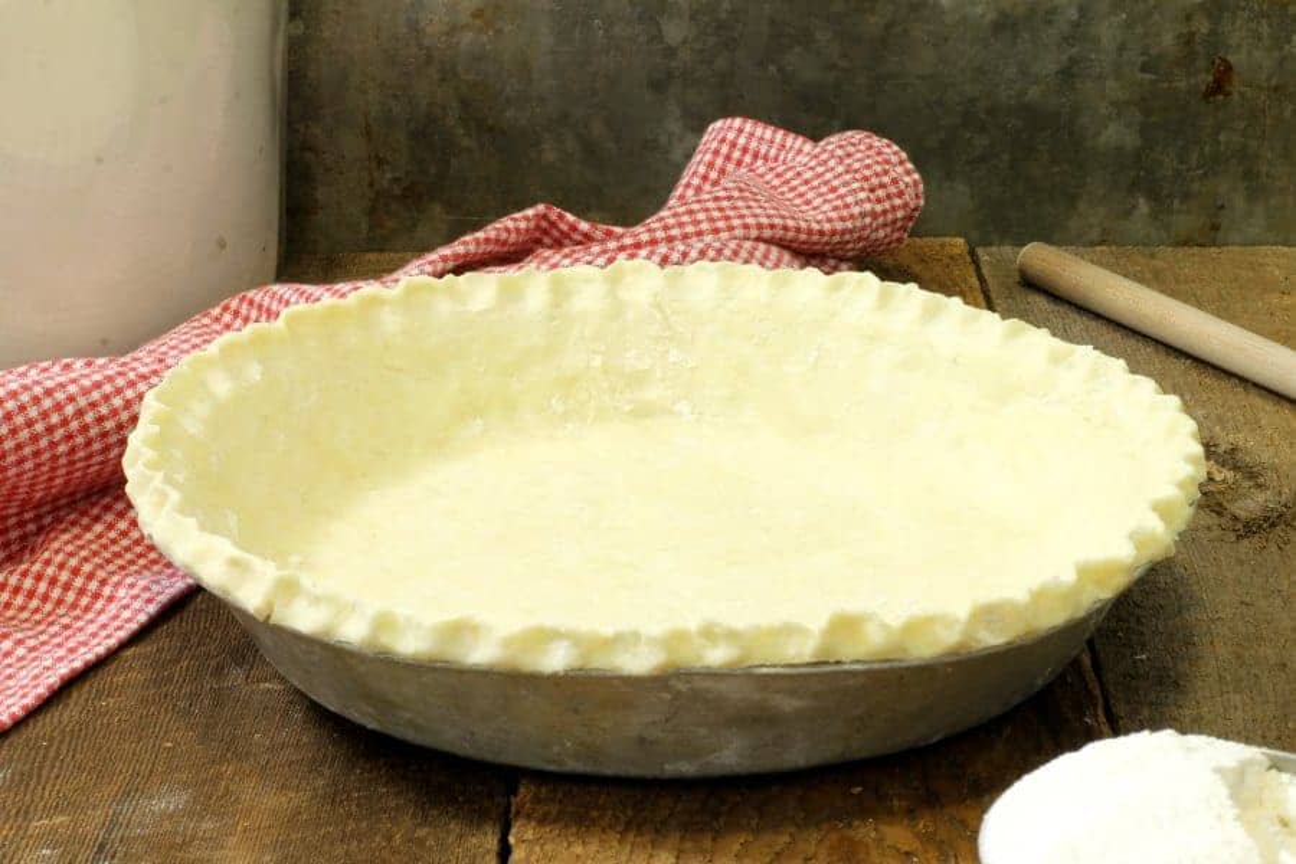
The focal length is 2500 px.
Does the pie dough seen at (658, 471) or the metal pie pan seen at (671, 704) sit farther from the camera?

the pie dough

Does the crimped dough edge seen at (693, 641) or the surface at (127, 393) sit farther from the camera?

the surface at (127, 393)

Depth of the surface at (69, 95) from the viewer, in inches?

around 29.4 in

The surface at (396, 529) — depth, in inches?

around 25.2 in

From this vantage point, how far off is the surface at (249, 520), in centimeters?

around 62.3 cm

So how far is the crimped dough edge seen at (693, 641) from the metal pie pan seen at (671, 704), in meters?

around 0.022 m

